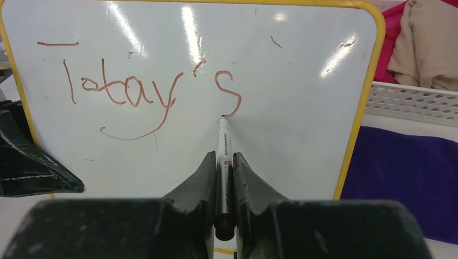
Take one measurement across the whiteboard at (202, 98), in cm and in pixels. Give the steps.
True span ≈ 35.3 cm
Edges: (21, 97), (365, 100)
Span in pixels = √((365 - 21)² + (100 - 97)²) = 344 px
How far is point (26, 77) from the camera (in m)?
0.246
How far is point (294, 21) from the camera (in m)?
0.184
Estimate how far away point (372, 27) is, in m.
0.177
